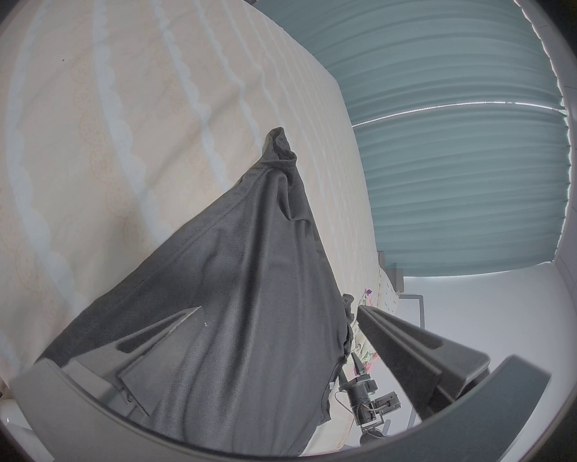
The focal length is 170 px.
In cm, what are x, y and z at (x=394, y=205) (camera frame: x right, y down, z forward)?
(100.2, -23.7, 143.9)

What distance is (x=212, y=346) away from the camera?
12.1 cm

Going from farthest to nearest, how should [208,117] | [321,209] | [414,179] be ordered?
[414,179] → [321,209] → [208,117]

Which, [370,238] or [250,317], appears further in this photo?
[370,238]

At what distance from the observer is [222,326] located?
0.133m

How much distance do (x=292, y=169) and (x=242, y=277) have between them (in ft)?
0.465

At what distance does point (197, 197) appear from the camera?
0.423 ft

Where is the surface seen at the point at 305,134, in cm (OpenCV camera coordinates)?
(3.7, -19.9, 32.0)

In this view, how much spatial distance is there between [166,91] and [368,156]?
1.564 meters

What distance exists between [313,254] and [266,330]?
146 mm

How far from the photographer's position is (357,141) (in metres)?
1.298

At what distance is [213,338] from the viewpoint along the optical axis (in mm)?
123

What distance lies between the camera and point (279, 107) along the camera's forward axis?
24.6cm

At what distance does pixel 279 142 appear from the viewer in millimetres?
207

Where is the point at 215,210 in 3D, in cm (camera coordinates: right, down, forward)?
(-6.5, -1.8, 14.1)

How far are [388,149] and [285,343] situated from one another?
155.7cm

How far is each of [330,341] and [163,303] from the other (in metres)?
0.366

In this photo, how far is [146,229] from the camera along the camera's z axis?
0.306 ft

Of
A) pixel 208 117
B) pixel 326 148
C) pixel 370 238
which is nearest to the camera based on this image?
pixel 208 117

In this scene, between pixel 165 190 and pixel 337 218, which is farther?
pixel 337 218

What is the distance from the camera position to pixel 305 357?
0.252 metres

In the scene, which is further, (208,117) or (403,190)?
(403,190)

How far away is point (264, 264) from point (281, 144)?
0.154 meters
